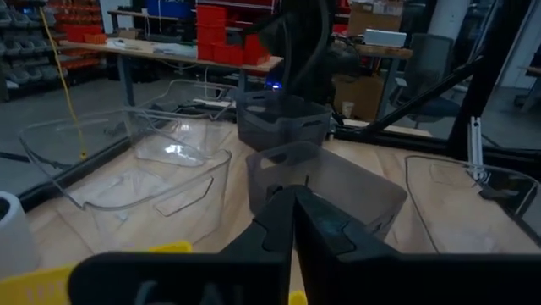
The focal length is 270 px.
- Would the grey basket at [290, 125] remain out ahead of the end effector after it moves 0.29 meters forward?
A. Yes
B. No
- A.
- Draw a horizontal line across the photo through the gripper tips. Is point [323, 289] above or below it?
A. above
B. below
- B.
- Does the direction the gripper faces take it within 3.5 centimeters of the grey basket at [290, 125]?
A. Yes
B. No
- B.
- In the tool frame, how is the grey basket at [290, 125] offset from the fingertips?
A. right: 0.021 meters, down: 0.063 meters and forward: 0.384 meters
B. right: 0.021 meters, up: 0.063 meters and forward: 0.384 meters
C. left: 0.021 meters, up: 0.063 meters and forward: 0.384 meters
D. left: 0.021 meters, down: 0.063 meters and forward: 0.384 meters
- A.
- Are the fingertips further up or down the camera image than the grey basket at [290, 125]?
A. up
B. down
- B.
